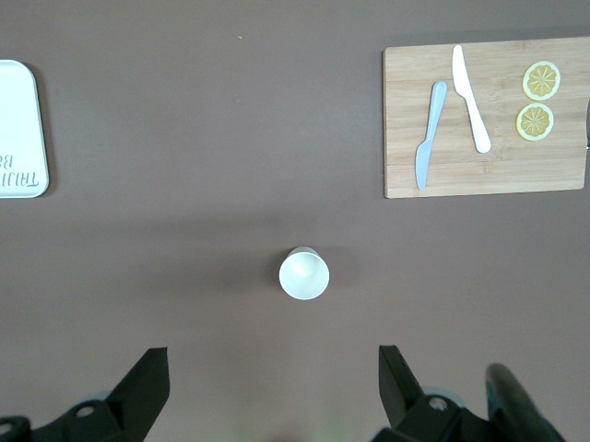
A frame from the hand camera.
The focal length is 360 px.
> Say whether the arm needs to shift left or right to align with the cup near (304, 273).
I'd say right.
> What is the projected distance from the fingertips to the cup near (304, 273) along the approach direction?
That'd be 40 cm.
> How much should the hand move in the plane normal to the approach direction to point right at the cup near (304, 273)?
Move 3 cm to the right and 7 cm down.
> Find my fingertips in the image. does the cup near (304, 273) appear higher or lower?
The cup near (304, 273) is higher in the image.
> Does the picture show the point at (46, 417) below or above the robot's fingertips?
The point at (46, 417) appears below the robot's fingertips in the picture.
